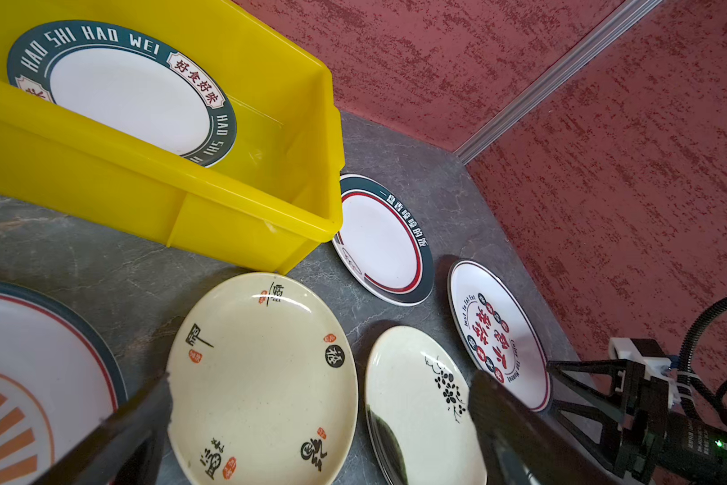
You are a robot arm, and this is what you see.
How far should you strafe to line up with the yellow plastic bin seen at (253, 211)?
41 millimetres to the left
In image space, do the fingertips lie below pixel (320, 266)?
Yes
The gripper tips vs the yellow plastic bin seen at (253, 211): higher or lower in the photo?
Lower
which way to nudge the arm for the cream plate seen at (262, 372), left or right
Left
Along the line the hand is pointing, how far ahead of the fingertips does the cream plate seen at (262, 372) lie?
99 millimetres
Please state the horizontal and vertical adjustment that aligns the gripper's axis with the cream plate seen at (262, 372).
43 millimetres to the left, then 119 millimetres down
